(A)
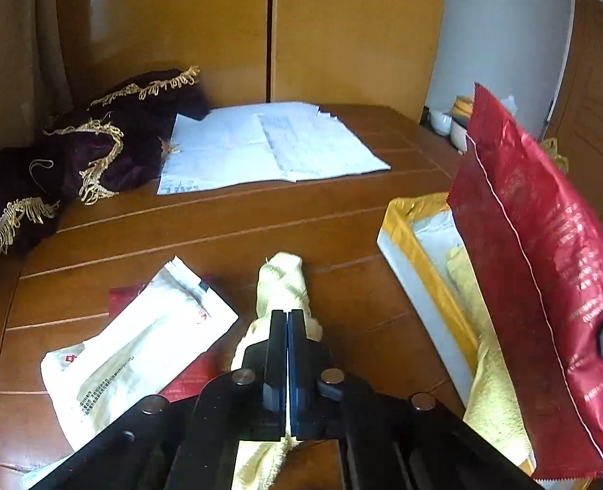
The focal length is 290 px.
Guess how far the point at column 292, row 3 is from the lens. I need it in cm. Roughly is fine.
40 cm
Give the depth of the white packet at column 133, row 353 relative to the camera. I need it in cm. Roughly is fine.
13 cm
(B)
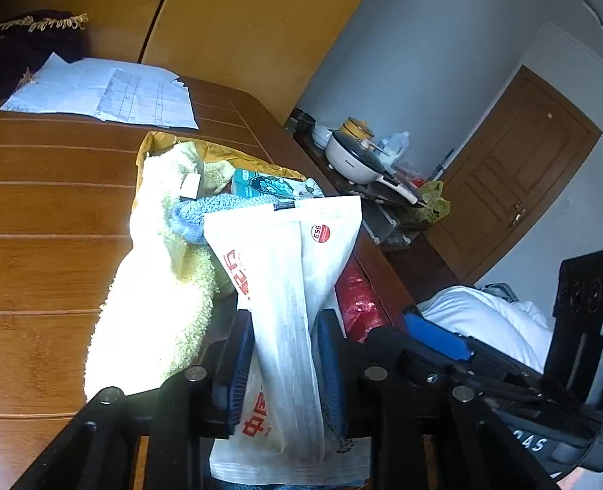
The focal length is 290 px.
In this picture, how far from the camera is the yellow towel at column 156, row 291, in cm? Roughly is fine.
12 cm
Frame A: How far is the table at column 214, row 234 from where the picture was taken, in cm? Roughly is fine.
26 cm
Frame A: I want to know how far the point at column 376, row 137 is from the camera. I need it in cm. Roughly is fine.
45 cm
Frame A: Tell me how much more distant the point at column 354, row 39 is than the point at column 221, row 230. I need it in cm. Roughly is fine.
22 cm
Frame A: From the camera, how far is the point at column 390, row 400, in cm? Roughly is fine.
7 cm
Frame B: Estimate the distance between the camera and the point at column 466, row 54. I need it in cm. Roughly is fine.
149 cm
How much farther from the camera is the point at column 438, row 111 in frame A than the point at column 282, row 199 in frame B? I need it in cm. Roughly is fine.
107 cm
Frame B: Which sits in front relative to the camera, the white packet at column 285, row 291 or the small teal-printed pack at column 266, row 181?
The white packet
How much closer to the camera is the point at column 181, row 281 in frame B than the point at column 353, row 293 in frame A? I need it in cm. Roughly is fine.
10 cm
